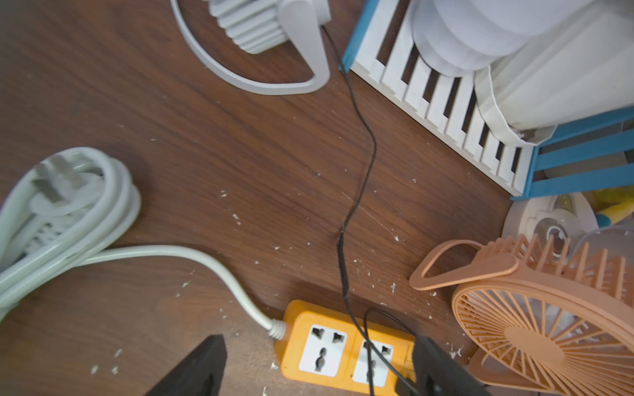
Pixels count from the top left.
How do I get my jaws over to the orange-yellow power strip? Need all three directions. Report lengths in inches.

0.2 right, 3.5 down, 1.9 forward

